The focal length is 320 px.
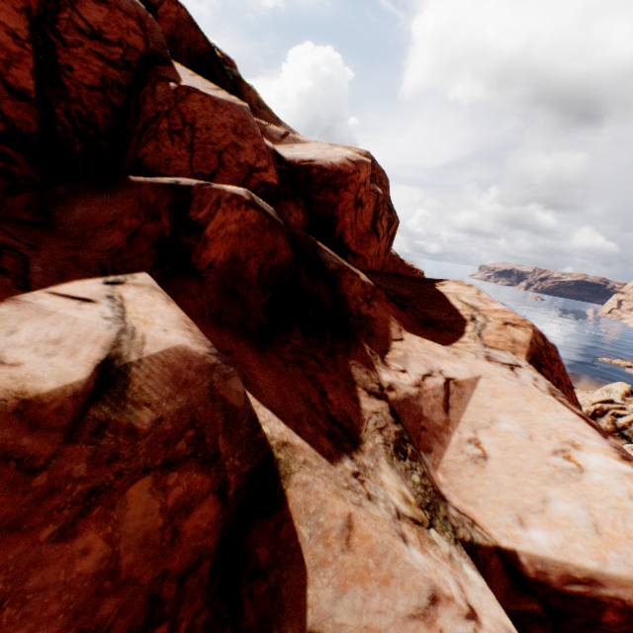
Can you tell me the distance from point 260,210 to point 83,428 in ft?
22.2

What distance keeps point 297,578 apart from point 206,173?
37.2ft

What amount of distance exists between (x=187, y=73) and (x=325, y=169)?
21.3ft

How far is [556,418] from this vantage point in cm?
896

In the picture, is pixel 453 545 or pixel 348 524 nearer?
pixel 348 524

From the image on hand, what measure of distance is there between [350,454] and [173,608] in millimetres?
3578

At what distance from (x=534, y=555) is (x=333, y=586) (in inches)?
195

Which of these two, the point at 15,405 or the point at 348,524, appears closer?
the point at 15,405

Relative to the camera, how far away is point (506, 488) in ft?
24.5

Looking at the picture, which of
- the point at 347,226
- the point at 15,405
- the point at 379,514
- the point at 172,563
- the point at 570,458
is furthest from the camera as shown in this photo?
the point at 347,226

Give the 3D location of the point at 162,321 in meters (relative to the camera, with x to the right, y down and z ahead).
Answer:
(-2.40, 0.08, 4.94)

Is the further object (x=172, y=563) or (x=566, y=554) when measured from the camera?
(x=566, y=554)

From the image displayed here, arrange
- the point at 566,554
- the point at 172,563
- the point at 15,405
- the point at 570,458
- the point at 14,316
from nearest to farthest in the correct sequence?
the point at 15,405, the point at 172,563, the point at 14,316, the point at 566,554, the point at 570,458

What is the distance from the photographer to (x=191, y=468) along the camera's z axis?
12.8 feet

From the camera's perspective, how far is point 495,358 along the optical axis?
452 inches

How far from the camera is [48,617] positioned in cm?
286

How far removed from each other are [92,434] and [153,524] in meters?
1.21

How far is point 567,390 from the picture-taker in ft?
42.0

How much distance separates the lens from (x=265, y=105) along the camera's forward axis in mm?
20297

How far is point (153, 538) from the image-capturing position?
11.5 feet

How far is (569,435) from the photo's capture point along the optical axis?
8414 mm

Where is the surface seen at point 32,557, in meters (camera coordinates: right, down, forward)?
(-2.58, 2.19, 2.88)

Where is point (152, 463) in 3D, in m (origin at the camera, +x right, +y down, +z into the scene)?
(-1.88, 1.69, 3.64)
